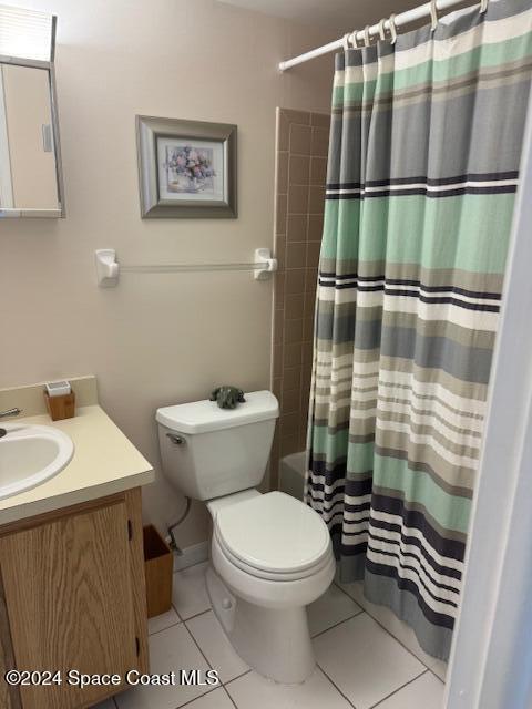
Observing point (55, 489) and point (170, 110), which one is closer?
point (55, 489)

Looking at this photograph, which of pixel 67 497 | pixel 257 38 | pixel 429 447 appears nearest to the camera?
pixel 67 497

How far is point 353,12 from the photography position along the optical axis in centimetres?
183

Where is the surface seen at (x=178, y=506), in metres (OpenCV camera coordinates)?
(-0.36, 0.63, 2.05)

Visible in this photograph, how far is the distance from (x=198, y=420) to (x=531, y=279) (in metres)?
1.56

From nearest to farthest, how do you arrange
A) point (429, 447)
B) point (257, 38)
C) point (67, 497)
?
1. point (67, 497)
2. point (429, 447)
3. point (257, 38)

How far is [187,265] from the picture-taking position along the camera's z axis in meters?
1.84

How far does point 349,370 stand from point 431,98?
2.91 feet

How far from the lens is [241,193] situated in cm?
190

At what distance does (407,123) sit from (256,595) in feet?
4.74

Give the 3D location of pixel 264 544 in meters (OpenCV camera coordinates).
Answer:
(-0.01, 0.60, 1.56)

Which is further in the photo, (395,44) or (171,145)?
(171,145)

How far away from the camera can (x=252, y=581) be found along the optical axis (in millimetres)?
1490

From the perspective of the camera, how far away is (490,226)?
1.21 metres

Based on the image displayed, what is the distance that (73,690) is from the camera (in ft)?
4.48

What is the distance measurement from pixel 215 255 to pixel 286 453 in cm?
98

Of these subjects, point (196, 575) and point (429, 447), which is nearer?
point (429, 447)

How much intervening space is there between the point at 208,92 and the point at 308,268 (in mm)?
782

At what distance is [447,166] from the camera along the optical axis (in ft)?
4.27

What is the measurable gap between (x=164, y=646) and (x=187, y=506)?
49 centimetres

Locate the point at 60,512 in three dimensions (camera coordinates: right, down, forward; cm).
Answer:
(-51, 39, 124)

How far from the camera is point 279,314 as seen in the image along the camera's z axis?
2107 millimetres

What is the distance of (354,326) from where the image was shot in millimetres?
1754
